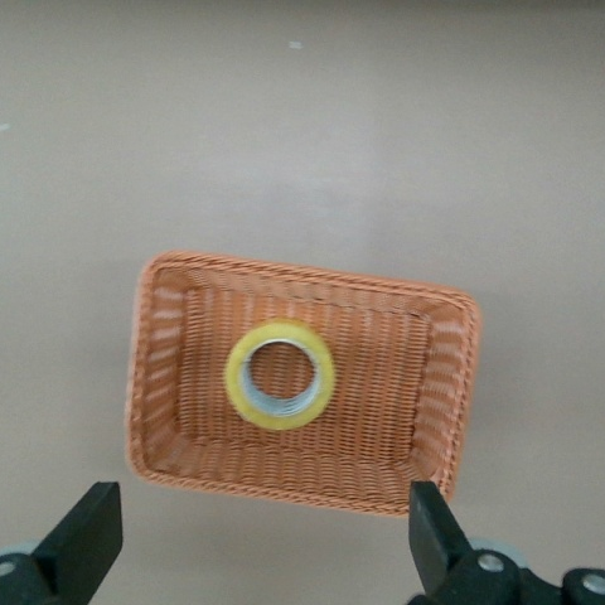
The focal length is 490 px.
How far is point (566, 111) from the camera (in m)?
0.527
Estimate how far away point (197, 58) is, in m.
0.527
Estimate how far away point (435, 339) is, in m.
0.547
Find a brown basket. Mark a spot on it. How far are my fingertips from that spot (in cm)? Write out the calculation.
Where the fingertips would meet: pixel (266, 492), depth ≈ 16.4 cm
Brown basket: pixel (401, 339), depth ≈ 55.8 cm
Forward = object depth - fingertip depth = 55.8 - 16.4 = 39.4 cm
Right of the fingertips ≈ 12.9 cm
Down from the fingertips ≈ -2.6 cm
Total distance = √(forward² + right² + down²) = √(39.4² + 12.9² + (-2.6)²) = 41.5 cm
